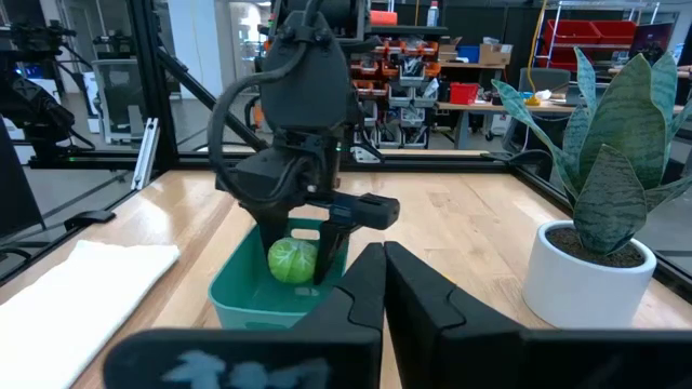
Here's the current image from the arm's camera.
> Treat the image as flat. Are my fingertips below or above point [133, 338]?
Above.
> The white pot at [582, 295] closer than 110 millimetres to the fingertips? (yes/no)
No.
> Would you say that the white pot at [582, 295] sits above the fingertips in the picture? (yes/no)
No.
